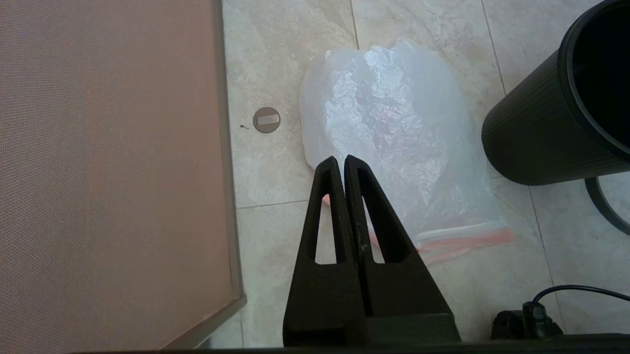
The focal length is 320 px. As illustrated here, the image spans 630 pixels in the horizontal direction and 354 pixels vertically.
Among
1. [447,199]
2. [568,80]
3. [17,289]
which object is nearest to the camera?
[17,289]

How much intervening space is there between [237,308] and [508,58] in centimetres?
80.2

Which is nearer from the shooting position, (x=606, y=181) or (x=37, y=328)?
(x=37, y=328)

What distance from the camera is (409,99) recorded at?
0.547m

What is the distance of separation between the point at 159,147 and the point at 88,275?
17.0 centimetres

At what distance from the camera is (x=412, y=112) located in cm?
54.6

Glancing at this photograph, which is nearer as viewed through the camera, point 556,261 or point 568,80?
point 568,80

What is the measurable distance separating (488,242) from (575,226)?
186 millimetres

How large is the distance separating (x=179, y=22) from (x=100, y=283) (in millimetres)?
400

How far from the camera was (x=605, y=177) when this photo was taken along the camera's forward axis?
0.660 metres

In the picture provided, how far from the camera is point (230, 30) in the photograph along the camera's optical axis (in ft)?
2.453

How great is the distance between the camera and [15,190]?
215mm

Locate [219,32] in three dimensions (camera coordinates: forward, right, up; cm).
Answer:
(70.3, -20.3, 32.9)

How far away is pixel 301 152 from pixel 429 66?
0.976ft

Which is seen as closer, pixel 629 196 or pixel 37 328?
pixel 37 328

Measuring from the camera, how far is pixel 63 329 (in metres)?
0.230

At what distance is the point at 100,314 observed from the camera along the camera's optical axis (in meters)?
0.266

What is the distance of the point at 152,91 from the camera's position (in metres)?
0.384

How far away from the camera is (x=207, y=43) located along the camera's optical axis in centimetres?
61.6

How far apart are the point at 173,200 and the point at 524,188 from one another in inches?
26.24

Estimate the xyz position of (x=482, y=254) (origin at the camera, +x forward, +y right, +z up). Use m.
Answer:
(0.639, 0.339, -0.144)

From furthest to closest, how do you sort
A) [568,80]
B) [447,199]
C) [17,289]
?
[447,199] > [568,80] > [17,289]

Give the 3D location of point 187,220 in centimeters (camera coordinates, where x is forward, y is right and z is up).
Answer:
(43.4, -16.8, -5.1)
